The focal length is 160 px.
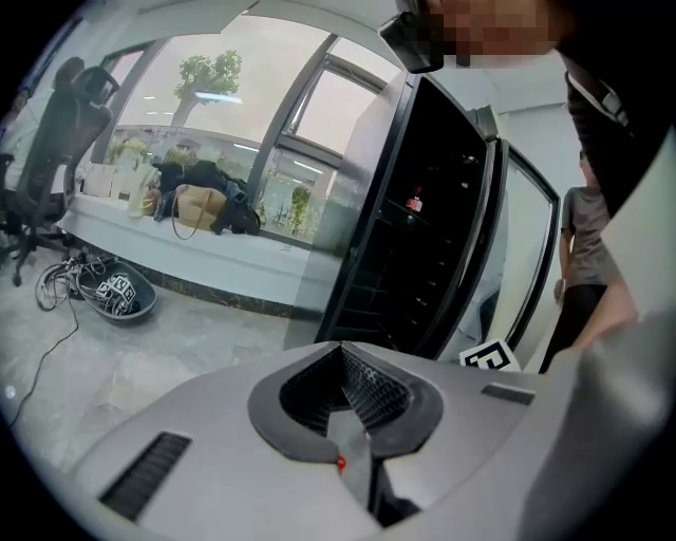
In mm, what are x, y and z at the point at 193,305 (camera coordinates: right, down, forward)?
(-813, 212, 694)

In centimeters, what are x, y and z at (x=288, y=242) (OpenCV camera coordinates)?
(-36.6, -18.5, 111.3)

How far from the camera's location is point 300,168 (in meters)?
1.016

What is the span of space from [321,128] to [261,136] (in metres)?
0.454

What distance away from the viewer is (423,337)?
17.28 inches

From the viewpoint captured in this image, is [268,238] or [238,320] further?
[268,238]

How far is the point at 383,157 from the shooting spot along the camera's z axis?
25.2 centimetres

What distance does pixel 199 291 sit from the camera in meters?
0.746

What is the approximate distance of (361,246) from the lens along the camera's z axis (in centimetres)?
28.4

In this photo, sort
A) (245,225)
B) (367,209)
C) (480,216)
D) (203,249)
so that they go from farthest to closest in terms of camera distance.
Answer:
1. (245,225)
2. (203,249)
3. (480,216)
4. (367,209)

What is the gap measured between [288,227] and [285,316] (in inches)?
24.69

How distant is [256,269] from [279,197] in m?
0.558

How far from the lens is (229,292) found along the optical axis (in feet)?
2.651

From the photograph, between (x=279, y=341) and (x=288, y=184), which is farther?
(x=288, y=184)

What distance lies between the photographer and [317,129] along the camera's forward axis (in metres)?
0.975

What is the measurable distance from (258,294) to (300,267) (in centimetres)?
29.7

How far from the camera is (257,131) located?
0.821 meters

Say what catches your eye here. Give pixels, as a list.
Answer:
- fridge door (517, 232)
- basket (116, 296)
- person (587, 242)
